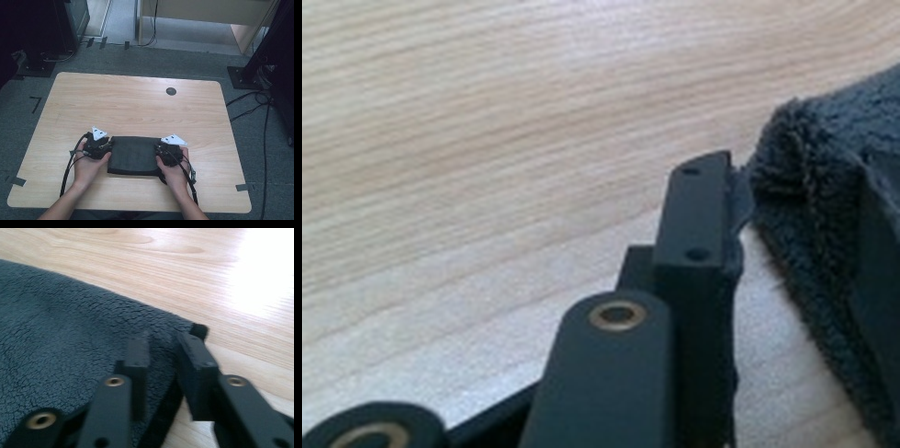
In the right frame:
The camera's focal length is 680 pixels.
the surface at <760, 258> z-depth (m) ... 0.10
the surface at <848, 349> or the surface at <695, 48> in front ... surface at <848, 349>
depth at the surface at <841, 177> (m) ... 0.09
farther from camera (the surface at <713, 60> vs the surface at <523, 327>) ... surface at <713, 60>
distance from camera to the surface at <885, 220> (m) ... 0.08
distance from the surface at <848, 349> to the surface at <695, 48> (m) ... 0.07
